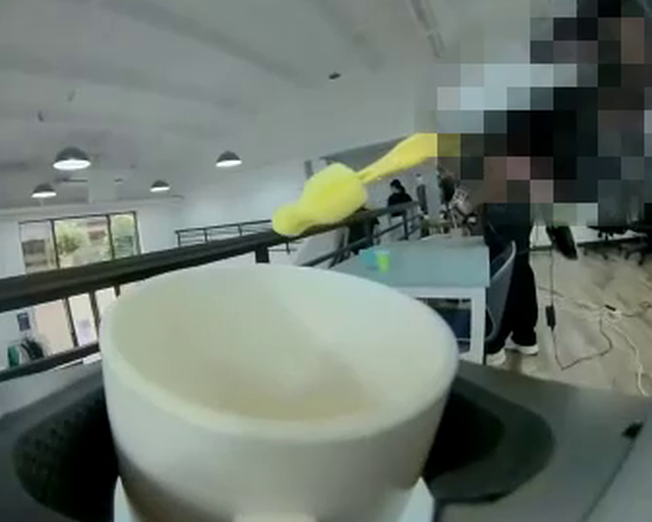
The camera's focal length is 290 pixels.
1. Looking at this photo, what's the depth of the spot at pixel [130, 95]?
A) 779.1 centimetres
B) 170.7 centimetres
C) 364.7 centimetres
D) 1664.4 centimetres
C
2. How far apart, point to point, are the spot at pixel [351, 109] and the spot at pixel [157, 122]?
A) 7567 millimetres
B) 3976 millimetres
B
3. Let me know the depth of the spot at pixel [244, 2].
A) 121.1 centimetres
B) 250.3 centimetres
B
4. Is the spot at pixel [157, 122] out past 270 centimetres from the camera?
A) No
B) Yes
B
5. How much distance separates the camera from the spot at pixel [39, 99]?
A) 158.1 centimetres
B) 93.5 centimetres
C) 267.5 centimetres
C
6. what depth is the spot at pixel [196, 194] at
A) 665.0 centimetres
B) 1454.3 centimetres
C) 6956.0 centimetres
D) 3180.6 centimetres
A
